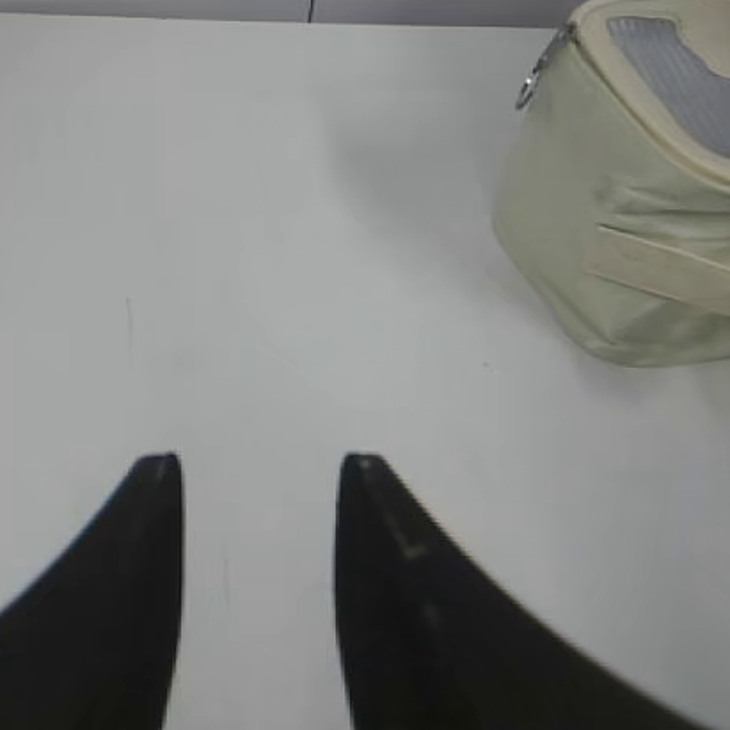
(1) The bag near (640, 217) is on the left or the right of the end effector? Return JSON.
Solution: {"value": "right"}
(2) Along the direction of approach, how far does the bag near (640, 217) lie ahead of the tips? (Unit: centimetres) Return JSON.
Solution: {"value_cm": 29.7}
